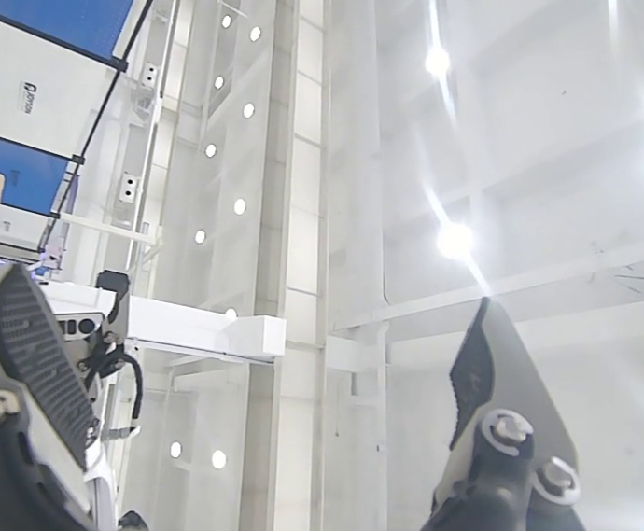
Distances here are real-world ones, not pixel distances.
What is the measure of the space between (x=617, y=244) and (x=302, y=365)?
11.619 feet

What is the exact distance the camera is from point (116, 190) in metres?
6.231

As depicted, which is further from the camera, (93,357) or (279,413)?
(279,413)

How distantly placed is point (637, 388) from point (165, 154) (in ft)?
21.222

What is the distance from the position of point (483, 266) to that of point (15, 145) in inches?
176.86

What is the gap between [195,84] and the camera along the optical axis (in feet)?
23.522

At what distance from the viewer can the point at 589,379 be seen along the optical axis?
13.169 feet

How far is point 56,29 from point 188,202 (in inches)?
179.02

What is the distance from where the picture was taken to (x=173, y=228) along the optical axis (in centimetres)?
687.2

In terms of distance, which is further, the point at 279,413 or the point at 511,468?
the point at 279,413

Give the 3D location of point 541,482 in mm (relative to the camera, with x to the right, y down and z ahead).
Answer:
(36, 36, 77)

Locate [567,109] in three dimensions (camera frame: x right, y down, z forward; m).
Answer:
(2.236, -1.433, 4.407)

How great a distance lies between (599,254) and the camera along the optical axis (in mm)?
4200

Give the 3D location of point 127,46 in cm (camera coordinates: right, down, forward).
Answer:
(-122.9, -140.8, 270.2)

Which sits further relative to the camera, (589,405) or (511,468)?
(589,405)

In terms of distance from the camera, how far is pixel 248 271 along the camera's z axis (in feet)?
19.752

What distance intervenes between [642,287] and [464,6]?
11.412ft

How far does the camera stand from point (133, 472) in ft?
20.100

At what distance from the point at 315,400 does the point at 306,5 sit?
5.536 meters

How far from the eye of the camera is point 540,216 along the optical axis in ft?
15.042

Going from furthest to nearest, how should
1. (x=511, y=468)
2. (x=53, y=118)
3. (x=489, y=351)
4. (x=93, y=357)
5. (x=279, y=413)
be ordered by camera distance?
(x=279, y=413) > (x=53, y=118) > (x=93, y=357) > (x=489, y=351) > (x=511, y=468)

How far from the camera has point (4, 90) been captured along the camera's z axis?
9.696ft

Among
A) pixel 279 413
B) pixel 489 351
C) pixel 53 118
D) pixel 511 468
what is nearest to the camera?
pixel 511 468
